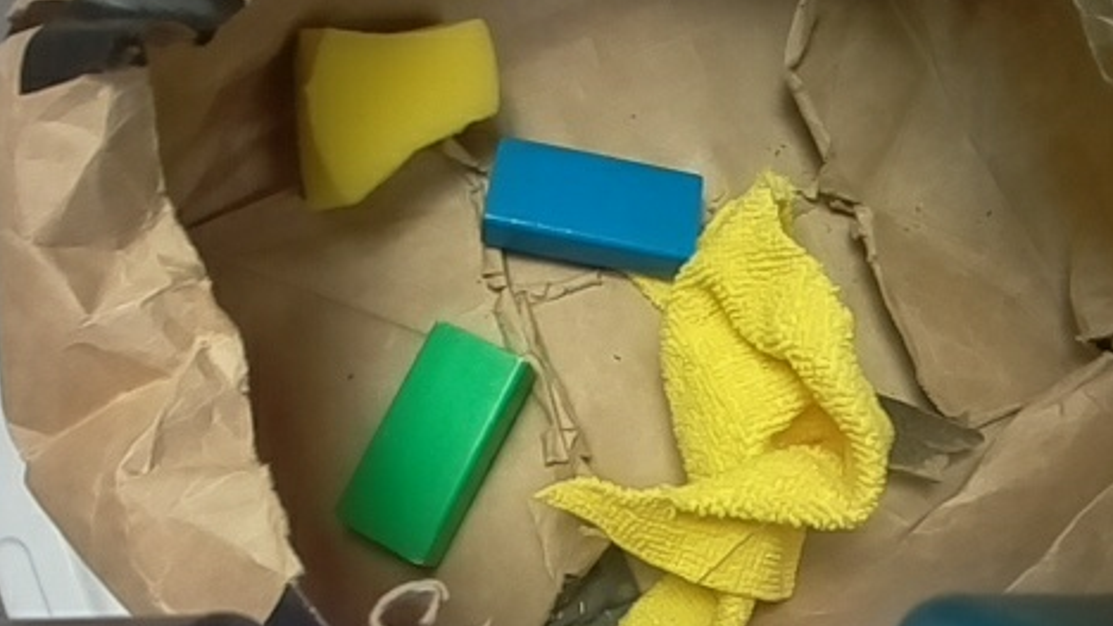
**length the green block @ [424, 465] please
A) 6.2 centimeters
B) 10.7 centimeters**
A

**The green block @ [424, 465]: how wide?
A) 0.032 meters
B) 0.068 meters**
A

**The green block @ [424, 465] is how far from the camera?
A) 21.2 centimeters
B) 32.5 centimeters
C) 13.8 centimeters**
A

